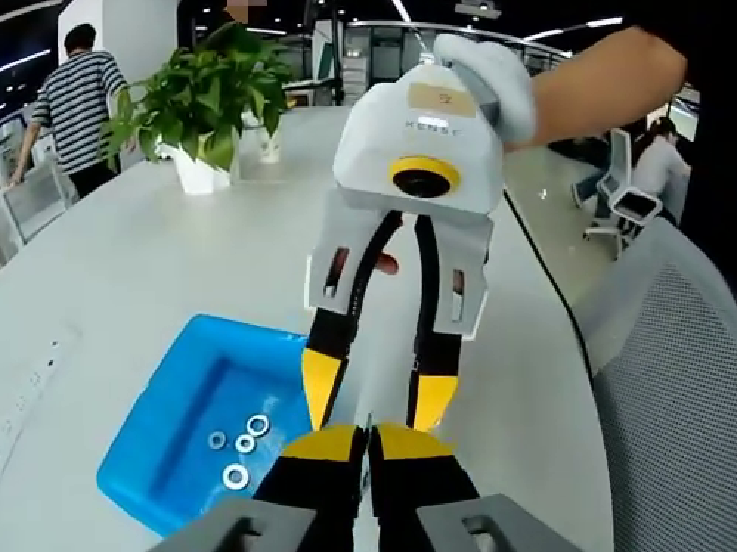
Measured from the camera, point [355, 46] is 4.639m away.
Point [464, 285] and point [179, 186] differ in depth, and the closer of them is point [464, 285].
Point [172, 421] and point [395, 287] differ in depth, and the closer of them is point [172, 421].
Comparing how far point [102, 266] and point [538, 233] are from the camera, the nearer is point [102, 266].
